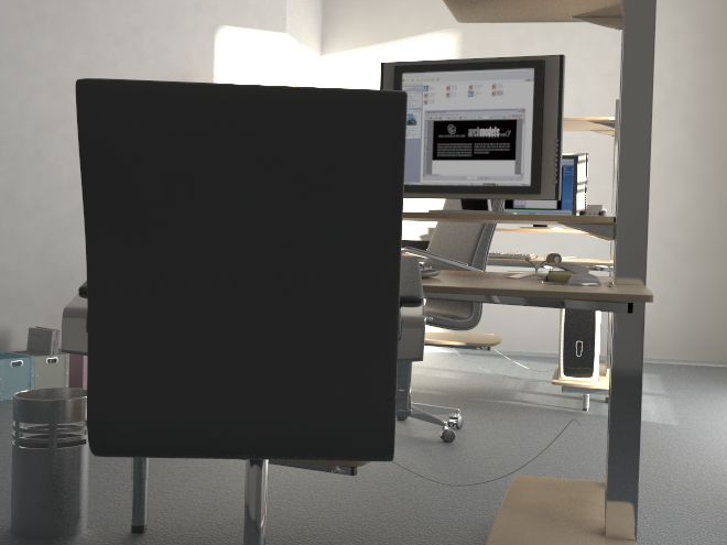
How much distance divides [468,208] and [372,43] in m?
4.69

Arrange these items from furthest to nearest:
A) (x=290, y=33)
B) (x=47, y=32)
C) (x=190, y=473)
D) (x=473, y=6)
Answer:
(x=290, y=33) > (x=47, y=32) > (x=190, y=473) > (x=473, y=6)

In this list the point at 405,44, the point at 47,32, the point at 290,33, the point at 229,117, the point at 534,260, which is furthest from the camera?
the point at 405,44

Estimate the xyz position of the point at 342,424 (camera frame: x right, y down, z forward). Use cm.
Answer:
(-3, 24, 157)

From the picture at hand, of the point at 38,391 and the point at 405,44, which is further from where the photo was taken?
the point at 405,44

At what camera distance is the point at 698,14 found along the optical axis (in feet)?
21.5

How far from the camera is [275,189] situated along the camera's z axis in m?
1.50

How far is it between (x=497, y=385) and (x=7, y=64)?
3.08 meters

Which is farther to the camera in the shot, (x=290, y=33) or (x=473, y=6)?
(x=290, y=33)

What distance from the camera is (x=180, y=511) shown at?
2919mm

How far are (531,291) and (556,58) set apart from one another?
86cm

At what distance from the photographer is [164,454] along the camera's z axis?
5.25 feet

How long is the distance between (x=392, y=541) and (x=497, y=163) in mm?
1057

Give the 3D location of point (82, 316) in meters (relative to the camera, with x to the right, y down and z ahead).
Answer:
(-0.44, 0.07, 1.58)

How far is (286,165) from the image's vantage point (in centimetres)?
148

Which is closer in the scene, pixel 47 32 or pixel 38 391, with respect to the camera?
pixel 38 391

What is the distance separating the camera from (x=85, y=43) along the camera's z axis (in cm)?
535

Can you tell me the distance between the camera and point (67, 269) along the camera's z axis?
5.34 metres

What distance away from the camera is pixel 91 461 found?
9.01 ft

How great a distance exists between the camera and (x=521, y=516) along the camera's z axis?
2419 mm

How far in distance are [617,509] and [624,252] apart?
599 millimetres

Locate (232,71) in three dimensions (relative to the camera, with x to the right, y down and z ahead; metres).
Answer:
(-0.81, -1.25, 6.13)

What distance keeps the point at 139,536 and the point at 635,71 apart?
1758mm
